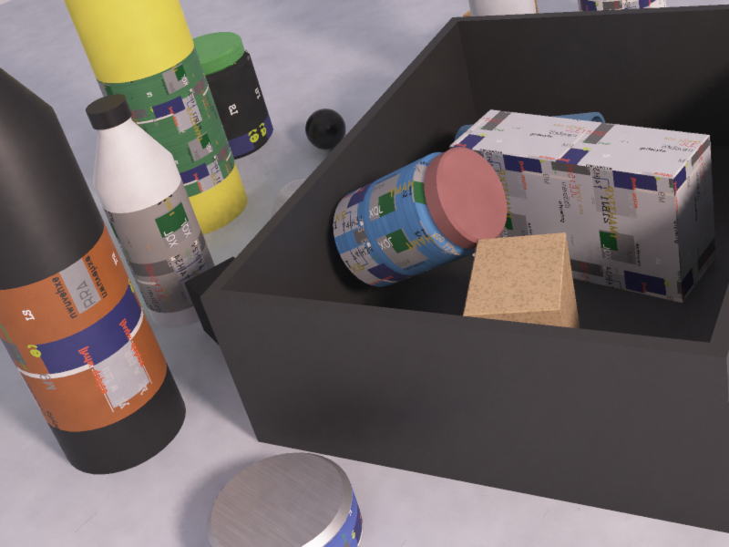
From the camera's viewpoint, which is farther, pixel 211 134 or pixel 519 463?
pixel 211 134

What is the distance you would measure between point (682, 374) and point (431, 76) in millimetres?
422

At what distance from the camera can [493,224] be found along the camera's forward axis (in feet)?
2.144

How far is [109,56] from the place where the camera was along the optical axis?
82.3 cm

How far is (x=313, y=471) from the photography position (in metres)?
0.584

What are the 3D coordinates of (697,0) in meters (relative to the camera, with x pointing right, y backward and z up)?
(0.354, -1.081, 0.290)

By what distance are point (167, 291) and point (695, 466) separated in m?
0.428

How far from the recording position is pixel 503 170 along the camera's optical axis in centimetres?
70.9

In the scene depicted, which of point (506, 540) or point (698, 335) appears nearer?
point (506, 540)

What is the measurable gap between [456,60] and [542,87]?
3.01 inches

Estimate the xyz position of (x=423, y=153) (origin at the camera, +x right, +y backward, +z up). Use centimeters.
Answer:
(4.8, -82.9, 9.8)

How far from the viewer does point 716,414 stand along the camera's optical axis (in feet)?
1.579

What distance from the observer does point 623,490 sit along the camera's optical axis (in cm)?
54.2

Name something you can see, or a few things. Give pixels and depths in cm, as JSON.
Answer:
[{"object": "bottle", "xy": [148, 211], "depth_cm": 74.5}, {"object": "jar", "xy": [420, 217], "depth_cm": 63.8}]

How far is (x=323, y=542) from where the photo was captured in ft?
1.781

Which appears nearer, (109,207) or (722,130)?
(109,207)

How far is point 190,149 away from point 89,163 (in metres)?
0.276

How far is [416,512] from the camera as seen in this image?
58.7cm
